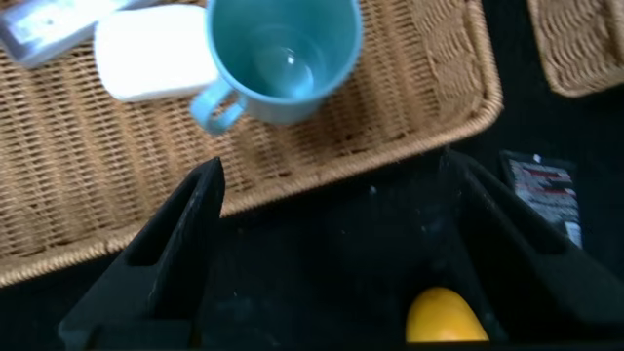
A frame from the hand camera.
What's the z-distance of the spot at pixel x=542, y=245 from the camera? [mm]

roughly 81 mm

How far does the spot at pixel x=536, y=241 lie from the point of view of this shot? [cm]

roughly 8.2 cm

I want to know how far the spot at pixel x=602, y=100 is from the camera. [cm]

roughly 29.9 cm

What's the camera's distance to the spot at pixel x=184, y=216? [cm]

roughly 8.6 cm

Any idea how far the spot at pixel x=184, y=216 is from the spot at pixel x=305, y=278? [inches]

roughly 7.7 in

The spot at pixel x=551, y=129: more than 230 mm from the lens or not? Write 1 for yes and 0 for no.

1

